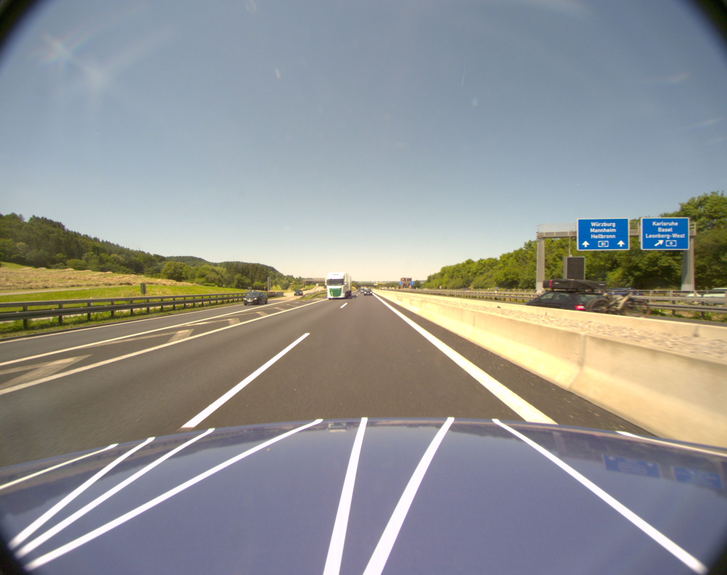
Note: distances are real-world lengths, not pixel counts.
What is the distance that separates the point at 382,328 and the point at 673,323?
826cm

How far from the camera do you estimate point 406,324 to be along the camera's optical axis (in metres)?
11.3

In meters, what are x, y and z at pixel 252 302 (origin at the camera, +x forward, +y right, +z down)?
(26.99, -11.90, 1.30)

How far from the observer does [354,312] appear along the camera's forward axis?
55.7ft

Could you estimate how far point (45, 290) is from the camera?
113 ft

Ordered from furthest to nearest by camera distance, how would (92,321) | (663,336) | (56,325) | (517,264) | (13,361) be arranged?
(517,264)
(92,321)
(56,325)
(13,361)
(663,336)

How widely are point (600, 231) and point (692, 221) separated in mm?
16898

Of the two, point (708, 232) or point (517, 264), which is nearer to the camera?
point (708, 232)

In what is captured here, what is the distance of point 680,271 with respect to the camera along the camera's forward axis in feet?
103

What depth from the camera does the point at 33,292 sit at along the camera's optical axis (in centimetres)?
3225

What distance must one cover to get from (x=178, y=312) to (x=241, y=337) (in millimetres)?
13578

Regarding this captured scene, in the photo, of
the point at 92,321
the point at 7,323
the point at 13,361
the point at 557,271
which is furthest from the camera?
the point at 557,271

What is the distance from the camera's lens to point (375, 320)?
12.6 meters

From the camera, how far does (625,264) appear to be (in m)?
37.7

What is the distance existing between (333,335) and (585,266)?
87.5ft

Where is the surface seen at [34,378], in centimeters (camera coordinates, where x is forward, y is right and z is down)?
(530, -686, 183)

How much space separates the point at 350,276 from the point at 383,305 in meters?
25.6

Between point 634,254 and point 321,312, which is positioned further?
point 634,254

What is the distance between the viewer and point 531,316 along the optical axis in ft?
27.7

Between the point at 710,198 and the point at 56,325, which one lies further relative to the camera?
the point at 710,198

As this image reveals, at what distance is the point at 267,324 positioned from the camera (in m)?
12.7

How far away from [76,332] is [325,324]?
11.5 meters

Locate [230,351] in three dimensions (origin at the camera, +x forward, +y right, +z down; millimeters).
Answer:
(7160, -3765, 1704)
